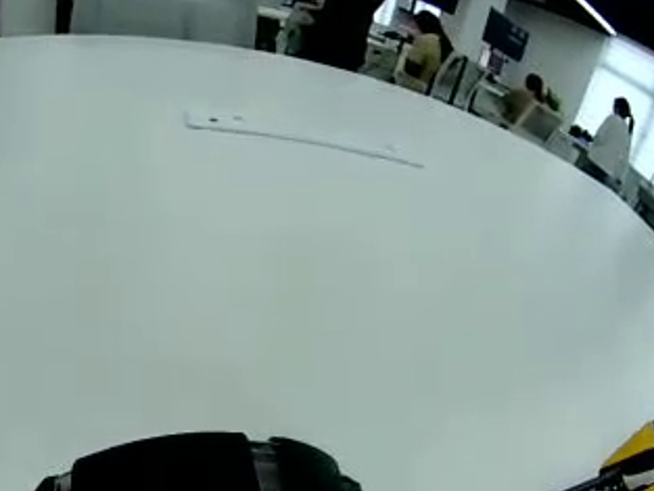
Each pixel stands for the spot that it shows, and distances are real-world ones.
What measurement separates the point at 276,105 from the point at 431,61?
3.658m

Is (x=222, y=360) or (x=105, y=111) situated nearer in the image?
(x=222, y=360)

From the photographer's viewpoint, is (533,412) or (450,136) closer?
(533,412)

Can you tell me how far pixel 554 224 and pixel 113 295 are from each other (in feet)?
2.030

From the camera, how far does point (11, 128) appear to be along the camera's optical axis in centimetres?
33.3

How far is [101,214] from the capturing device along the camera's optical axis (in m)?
0.263

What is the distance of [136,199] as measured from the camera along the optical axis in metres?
0.288

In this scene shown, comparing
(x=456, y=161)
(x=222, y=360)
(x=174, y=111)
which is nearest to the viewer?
(x=222, y=360)

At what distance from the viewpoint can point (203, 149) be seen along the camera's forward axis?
39.1 centimetres

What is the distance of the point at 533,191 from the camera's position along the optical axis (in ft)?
2.385

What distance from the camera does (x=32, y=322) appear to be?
0.174 metres

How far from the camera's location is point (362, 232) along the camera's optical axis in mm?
351

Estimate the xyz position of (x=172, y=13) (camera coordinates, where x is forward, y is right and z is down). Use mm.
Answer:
(980, -348, -614)

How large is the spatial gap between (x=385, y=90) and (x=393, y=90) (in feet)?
0.181

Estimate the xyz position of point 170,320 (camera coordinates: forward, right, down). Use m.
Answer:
(0.208, -0.078, 0.037)

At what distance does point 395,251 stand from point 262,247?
113mm

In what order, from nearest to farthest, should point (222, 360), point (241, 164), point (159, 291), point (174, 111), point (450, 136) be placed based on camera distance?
1. point (222, 360)
2. point (159, 291)
3. point (241, 164)
4. point (174, 111)
5. point (450, 136)

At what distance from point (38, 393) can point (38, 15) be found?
5.242 metres

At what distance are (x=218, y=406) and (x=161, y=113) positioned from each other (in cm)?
36.7

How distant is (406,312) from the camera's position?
0.283 meters

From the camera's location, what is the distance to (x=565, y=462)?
0.225 meters

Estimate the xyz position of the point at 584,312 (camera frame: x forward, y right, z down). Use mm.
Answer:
(408, 276, 54)

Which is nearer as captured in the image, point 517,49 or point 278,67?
point 278,67
